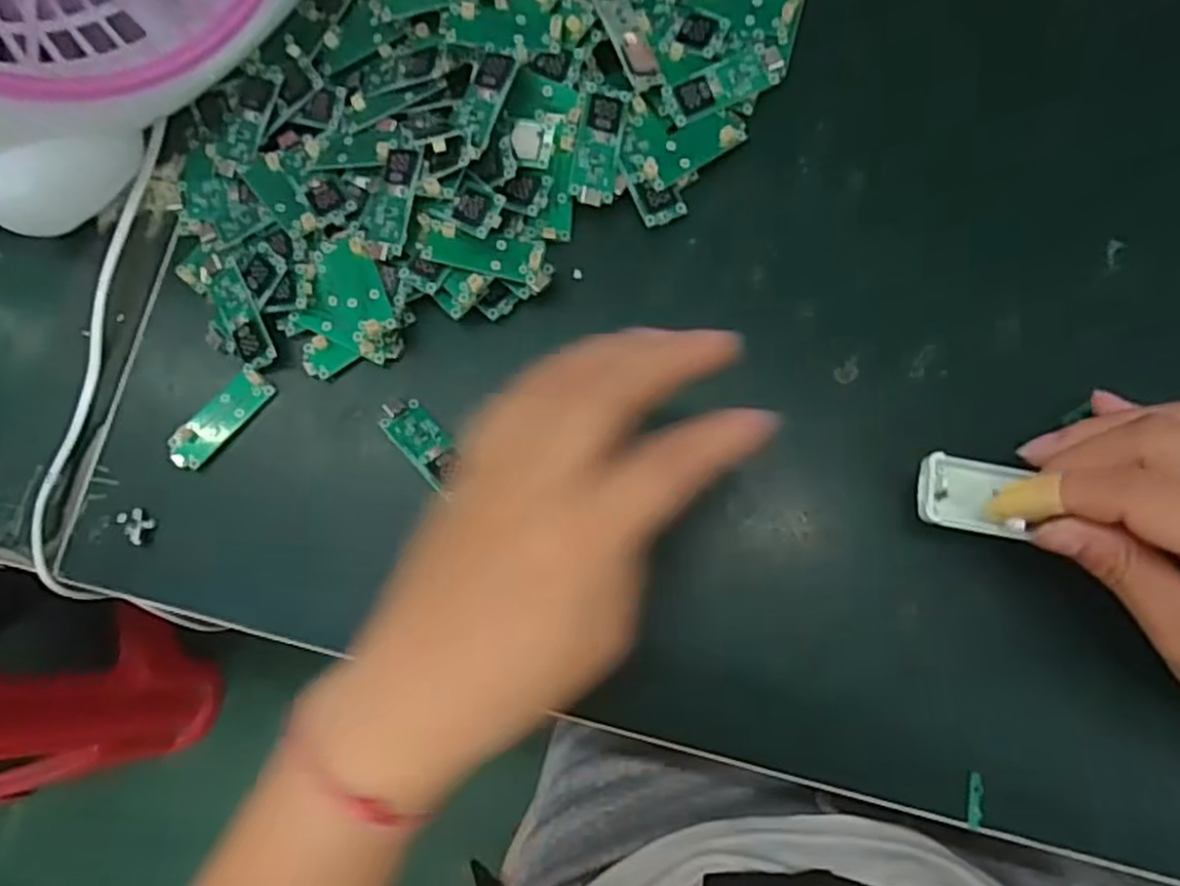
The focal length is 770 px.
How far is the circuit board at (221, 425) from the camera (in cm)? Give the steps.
Edge pixels: (173, 464), (263, 376)
Real size ≈ 5.4 cm
Apparent size = sqrt((263 - 173)^2 + (464 - 376)^2) = 126 px
Depth = focal length * real size / apparent size = 770 * 5.4 / 126 = 33.0 cm
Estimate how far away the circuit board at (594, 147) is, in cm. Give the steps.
Edge pixels: (604, 87), (591, 205)
Real size ≈ 5.0 cm
Apparent size = sqrt((604 - 591)^2 + (205 - 87)^2) = 119 px
Depth = focal length * real size / apparent size = 770 * 5.0 / 119 = 32.4 cm
